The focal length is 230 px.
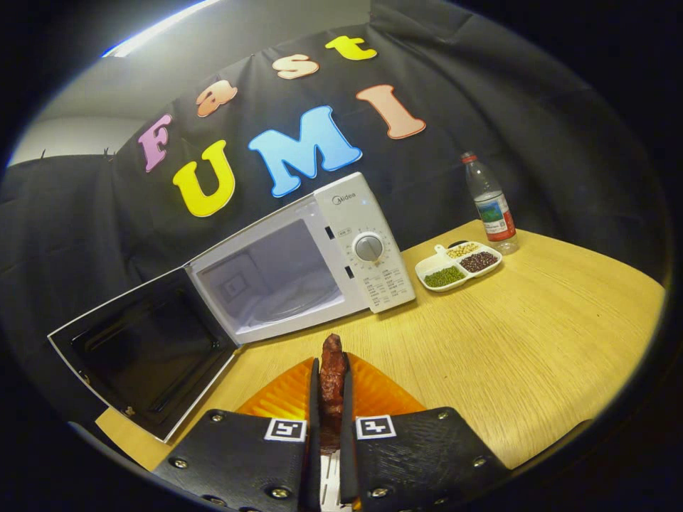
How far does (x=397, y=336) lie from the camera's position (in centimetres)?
27.4

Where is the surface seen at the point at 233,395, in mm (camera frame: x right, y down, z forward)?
(-162, 242, 265)

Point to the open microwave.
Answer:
[294,263]

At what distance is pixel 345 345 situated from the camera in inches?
11.94

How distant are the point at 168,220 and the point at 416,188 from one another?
3.192 feet

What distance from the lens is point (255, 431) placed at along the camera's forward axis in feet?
0.170

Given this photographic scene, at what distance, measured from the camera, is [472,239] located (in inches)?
18.56

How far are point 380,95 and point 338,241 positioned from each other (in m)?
0.727

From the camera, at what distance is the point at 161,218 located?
0.780m

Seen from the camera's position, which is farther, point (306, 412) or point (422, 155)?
point (422, 155)

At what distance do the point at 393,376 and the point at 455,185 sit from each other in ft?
2.246

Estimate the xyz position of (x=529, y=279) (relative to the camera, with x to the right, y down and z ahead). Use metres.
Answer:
(0.253, 0.032, 0.236)

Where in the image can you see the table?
(530, 355)

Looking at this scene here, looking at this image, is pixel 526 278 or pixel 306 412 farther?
pixel 526 278

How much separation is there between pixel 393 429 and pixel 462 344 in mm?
189

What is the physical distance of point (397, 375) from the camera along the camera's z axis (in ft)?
0.673

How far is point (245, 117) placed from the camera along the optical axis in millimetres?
694

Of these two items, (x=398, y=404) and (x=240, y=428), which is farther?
(x=398, y=404)

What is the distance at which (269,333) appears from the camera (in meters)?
0.401
